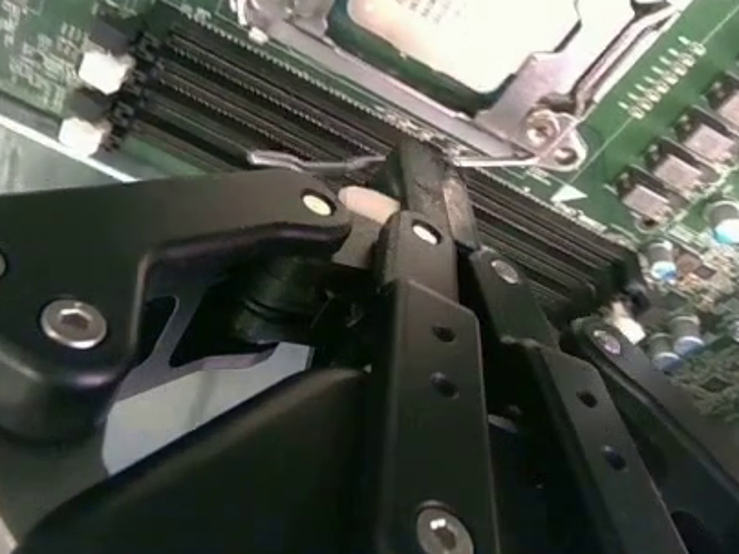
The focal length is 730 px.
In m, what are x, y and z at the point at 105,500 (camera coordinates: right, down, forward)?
(-0.022, 0.019, 0.062)

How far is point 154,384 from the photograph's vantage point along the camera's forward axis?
9.8cm

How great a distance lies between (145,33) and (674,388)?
0.416ft

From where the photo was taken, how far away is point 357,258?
0.371 feet

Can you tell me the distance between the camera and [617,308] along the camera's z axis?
197mm

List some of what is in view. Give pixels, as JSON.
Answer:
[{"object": "thin wire lever", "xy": [273, 158]}]

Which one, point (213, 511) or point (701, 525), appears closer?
point (213, 511)

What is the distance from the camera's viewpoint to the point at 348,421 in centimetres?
8.3

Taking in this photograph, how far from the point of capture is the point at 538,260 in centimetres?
20.3

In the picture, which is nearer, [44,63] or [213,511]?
[213,511]

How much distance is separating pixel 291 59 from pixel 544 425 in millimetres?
112

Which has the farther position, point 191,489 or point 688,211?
point 688,211

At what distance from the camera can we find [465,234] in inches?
5.15

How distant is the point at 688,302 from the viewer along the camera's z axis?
0.21 m

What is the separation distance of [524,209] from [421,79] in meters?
0.05

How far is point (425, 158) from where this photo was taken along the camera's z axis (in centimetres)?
14.8

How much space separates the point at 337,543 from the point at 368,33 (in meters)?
0.12

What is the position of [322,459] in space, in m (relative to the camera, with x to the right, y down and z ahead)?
(-0.005, 0.019, 0.076)
